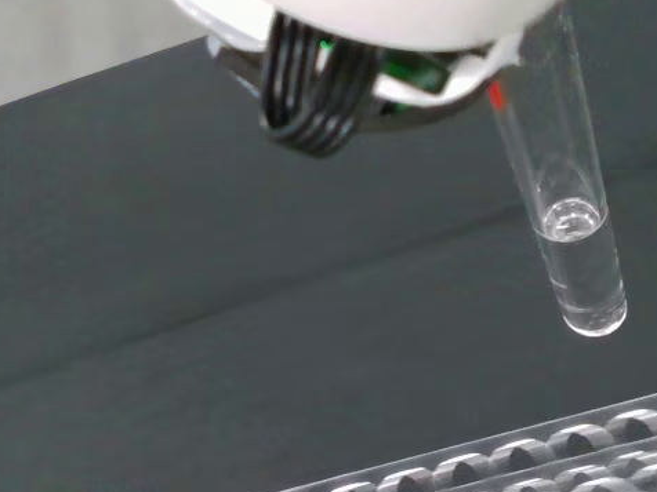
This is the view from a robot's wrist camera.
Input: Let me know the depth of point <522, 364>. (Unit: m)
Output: approximately 0.447 m
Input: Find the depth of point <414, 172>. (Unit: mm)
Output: approximately 573 mm
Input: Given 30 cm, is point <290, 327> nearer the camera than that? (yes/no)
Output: no
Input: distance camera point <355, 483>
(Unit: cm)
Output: approximately 40.3 cm
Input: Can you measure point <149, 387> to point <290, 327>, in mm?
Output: approximately 91 mm
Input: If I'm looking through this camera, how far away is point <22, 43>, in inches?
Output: approximately 42.0 in
